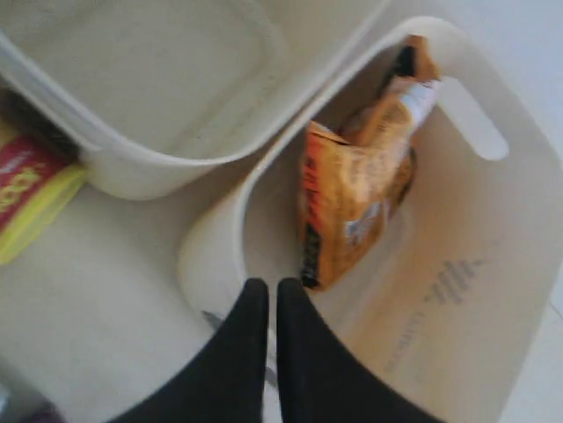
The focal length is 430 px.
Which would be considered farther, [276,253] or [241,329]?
[276,253]

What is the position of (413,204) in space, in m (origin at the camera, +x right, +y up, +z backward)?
(0.127, -0.011, -0.415)

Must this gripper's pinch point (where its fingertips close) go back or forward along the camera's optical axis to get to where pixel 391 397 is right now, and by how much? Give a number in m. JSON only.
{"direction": "back", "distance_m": 0.054}

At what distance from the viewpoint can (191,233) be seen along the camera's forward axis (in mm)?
302

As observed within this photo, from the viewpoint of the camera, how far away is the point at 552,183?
0.312 m

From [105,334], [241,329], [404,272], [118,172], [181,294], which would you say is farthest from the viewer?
[404,272]

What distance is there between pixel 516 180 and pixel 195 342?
0.872 ft

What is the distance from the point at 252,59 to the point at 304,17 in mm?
56

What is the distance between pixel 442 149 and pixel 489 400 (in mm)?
197

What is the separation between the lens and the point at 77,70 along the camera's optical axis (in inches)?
11.97

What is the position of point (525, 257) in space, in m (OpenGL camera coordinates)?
(0.169, -0.045, -0.302)

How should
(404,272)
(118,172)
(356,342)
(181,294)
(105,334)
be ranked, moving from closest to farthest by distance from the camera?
(118,172) → (105,334) → (181,294) → (356,342) → (404,272)

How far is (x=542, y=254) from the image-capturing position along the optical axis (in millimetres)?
296

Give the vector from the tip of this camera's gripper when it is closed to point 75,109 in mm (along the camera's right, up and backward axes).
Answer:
(-80, 64, -52)

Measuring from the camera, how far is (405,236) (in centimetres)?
41.1

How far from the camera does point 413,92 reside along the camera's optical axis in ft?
0.914

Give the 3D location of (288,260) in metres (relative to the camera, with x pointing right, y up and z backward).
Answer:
(0.007, -0.055, -0.353)

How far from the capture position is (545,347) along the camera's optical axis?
471 millimetres

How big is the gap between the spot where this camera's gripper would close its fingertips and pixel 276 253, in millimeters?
230

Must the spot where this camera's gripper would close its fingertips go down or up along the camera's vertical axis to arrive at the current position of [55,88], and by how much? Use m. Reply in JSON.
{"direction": "up", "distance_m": 0.072}

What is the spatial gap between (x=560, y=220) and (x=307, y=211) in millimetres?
177

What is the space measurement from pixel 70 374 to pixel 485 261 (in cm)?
29.3

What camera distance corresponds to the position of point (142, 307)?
0.977 ft

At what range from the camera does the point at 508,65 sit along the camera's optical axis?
560 millimetres

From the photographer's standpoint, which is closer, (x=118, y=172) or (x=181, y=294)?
(x=118, y=172)

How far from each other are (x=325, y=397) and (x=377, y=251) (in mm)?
341
